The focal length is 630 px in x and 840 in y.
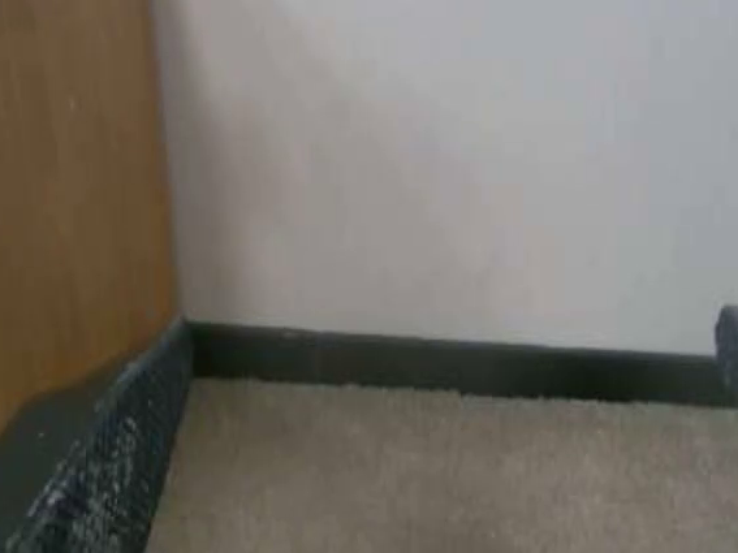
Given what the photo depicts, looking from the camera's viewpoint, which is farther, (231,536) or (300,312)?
(300,312)

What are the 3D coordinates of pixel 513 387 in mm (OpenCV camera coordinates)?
(175, 100, 748)

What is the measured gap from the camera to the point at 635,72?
620mm

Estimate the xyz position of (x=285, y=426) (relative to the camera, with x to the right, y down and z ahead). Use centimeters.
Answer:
(-9.1, 12.5, 69.6)

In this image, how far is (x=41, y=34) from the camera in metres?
0.44

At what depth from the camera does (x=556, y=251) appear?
694mm

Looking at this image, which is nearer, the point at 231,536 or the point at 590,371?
the point at 231,536

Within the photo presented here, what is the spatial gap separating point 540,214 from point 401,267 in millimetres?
159

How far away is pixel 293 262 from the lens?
0.71 meters

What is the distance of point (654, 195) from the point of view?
2.181 feet

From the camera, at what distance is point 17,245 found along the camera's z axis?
0.42m

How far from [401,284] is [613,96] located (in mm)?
269

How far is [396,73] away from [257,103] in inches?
5.61

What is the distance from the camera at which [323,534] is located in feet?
1.93

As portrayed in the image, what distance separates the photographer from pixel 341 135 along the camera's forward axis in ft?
2.16

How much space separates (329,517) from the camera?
605 millimetres

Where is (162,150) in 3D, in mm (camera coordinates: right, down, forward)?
(-210, -96, 659)

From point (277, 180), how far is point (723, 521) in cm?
54.1

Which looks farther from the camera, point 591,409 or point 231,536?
point 591,409

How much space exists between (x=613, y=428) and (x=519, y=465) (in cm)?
13.5

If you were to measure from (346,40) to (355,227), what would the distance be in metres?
0.15
